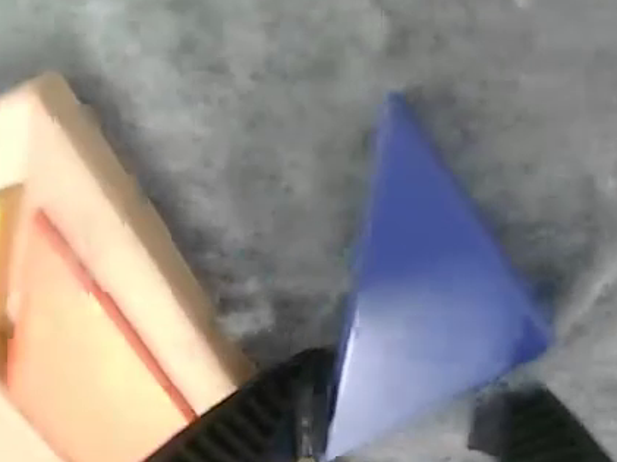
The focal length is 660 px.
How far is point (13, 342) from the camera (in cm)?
11.6
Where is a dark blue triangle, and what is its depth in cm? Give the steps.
Position in the image: (433, 283)
Endpoints: (351, 277), (547, 327)
Apparent size = √((547 − 351)² + (327 − 277)²) = 202 px
Physical size ≈ 3.3 cm
Distance = focal length × physical size / apparent size = 660 × 3.3 / 202 = 10.8 cm
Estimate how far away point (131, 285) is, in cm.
10.6
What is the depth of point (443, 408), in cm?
13.0
